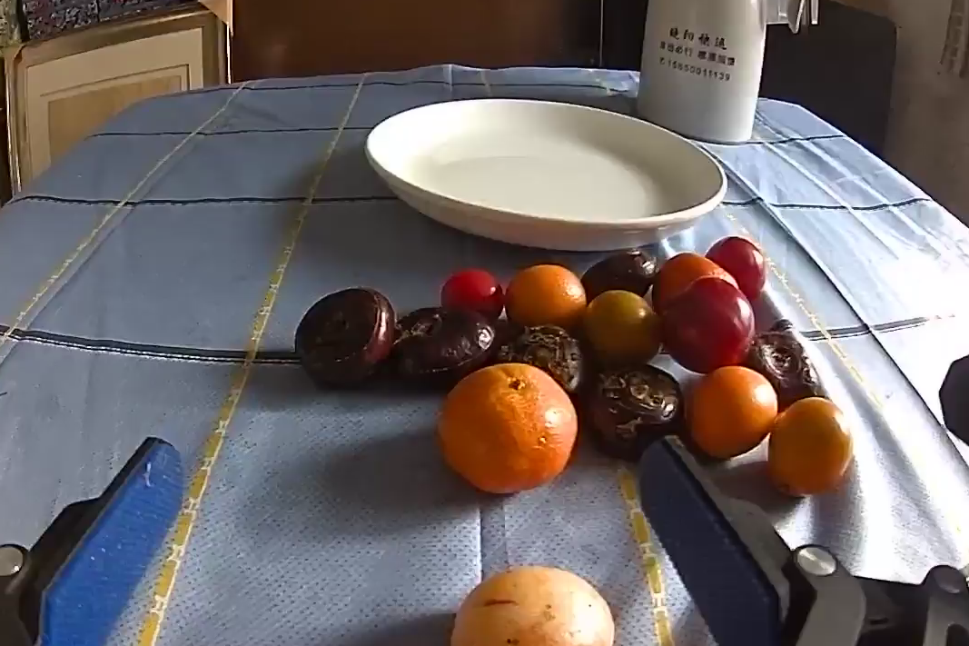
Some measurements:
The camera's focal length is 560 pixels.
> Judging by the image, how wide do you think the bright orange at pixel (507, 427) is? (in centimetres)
4.7cm
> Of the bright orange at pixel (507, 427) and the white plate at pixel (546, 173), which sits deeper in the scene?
the white plate
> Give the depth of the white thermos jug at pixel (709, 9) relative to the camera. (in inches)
17.6in
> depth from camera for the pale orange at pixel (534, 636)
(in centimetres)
11.2cm
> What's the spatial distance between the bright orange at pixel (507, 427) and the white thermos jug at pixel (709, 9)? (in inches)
19.7in
